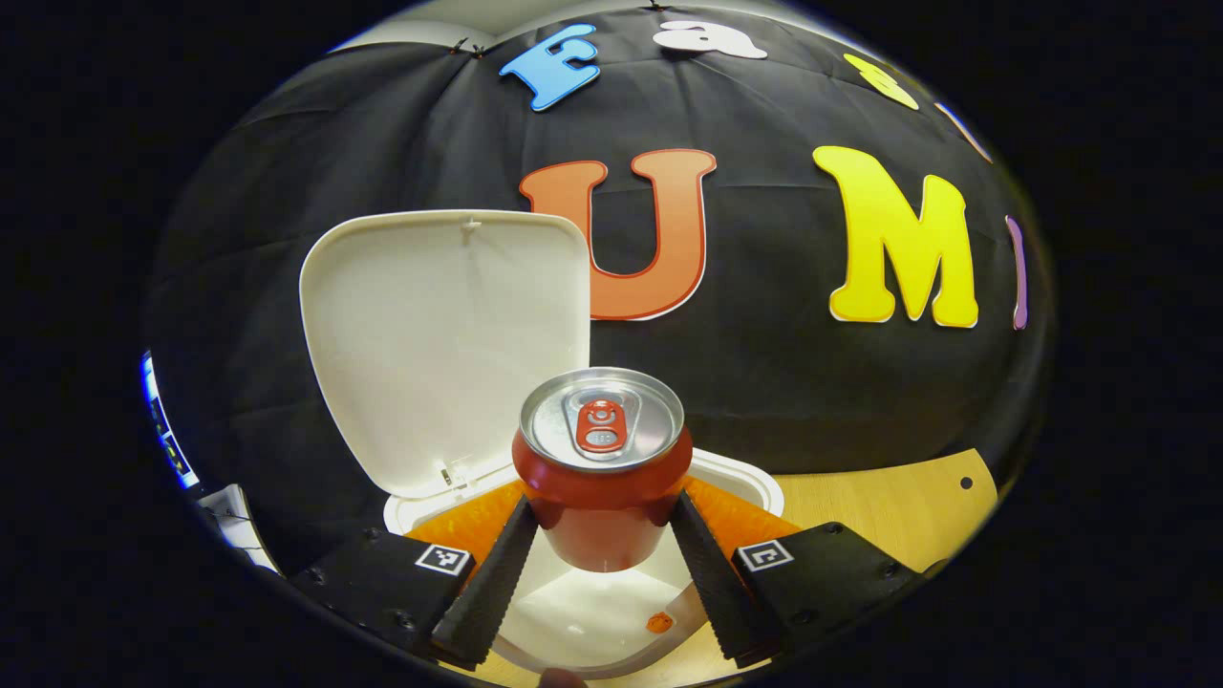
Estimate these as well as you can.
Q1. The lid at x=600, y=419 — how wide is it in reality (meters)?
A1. About 0.054 m

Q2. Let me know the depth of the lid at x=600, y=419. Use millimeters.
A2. About 98 mm

